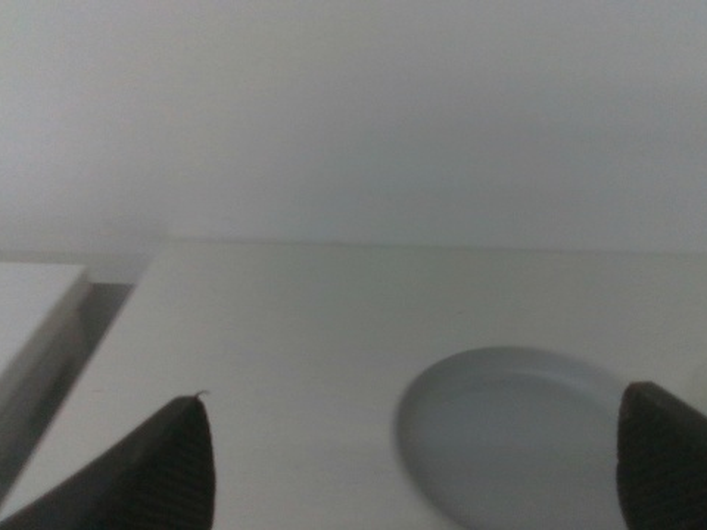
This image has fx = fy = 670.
The depth of the spot at pixel (609, 379) is 18 inches.
The depth of the spot at pixel (665, 81) is 23 inches.
The segment joining the spot at pixel (609, 379) and the spot at pixel (218, 314) has a length of 12 inches.
